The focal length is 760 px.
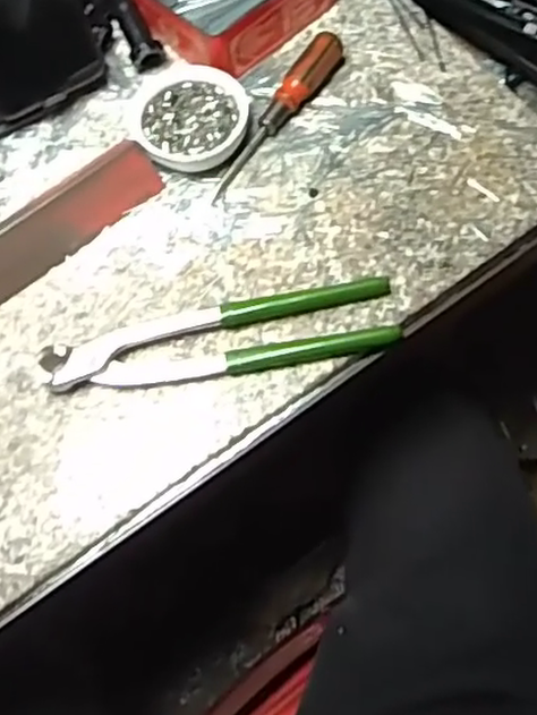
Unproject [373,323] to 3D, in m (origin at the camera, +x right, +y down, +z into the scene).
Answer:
(0.061, -0.021, 0.443)

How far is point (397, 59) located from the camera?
50.9cm

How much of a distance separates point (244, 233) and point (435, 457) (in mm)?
221

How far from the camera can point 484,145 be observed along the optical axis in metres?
0.480

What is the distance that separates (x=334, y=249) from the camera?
1.513 feet

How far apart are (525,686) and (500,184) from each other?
0.303 meters

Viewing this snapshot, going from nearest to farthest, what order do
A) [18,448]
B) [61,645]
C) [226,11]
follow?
1. [18,448]
2. [226,11]
3. [61,645]

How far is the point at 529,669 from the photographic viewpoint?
19.19 inches

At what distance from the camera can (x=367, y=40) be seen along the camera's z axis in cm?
51.8

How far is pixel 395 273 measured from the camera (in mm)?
452

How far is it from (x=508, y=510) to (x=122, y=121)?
0.385 m

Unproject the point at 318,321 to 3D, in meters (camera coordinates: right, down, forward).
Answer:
(0.030, -0.022, 0.446)

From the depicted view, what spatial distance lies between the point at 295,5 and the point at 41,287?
0.256 metres

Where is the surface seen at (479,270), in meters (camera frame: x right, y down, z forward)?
(0.127, -0.053, 0.453)

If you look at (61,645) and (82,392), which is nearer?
(82,392)

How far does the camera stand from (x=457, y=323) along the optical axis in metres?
0.564

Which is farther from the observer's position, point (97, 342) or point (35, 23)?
point (35, 23)

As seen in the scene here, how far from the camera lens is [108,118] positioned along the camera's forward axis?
1.668ft

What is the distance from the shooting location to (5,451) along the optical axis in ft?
1.417

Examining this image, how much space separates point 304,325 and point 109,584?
64.8 cm

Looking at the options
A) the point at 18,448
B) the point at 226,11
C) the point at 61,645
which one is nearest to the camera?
the point at 18,448

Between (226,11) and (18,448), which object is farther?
(226,11)

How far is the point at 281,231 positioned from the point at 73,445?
0.175 meters
